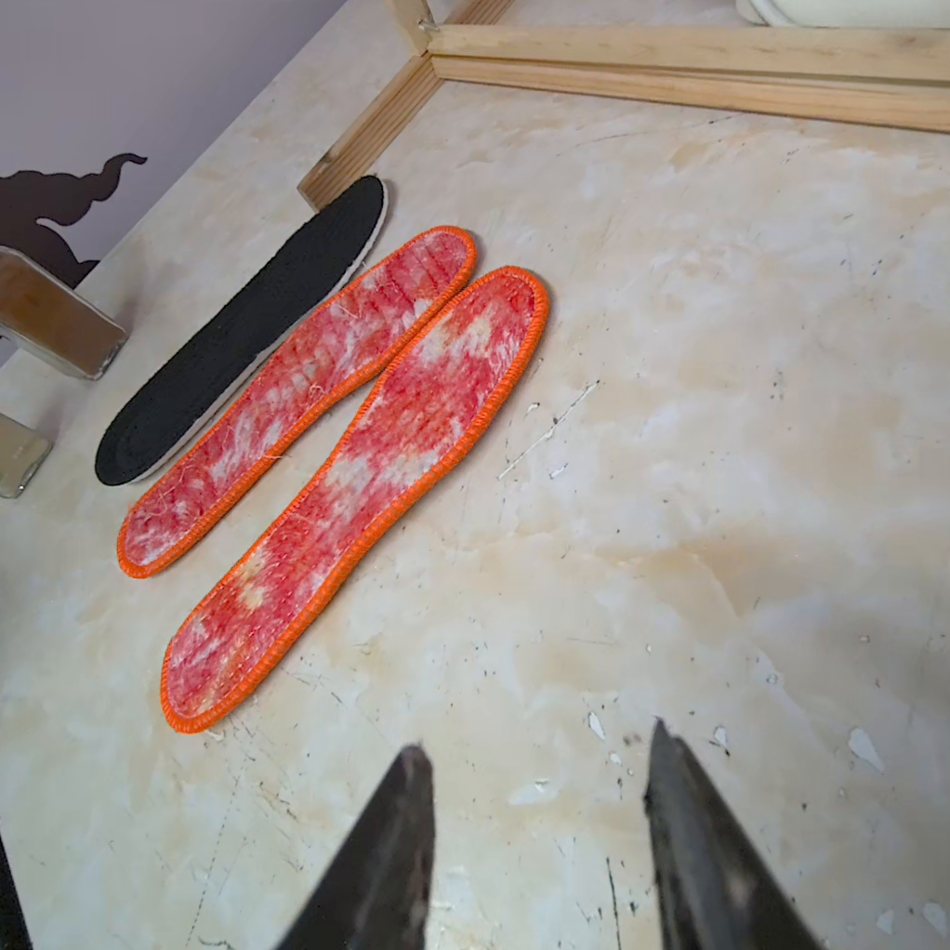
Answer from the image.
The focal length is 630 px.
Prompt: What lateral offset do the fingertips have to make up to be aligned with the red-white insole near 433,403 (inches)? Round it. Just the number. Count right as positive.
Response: -2

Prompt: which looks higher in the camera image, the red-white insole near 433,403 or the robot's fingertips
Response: the red-white insole near 433,403

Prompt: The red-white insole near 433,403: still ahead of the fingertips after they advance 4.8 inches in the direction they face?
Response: yes

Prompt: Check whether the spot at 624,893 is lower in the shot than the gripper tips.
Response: yes

